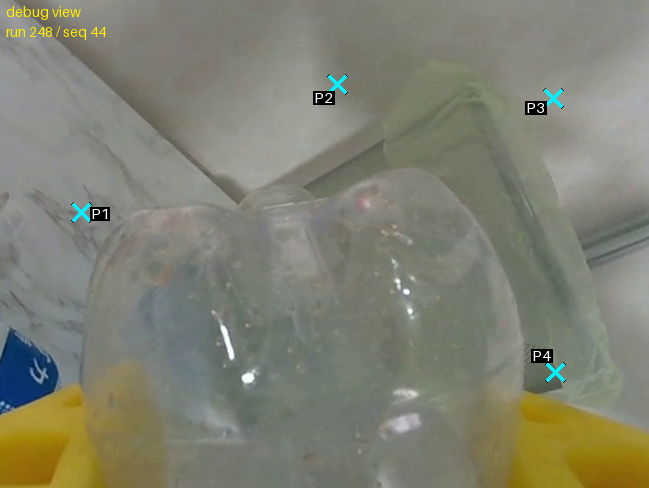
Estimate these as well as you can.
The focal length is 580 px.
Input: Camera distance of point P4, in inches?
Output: About 14.0 inches
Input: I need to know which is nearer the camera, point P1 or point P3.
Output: Point P1
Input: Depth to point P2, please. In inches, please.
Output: About 21.7 inches
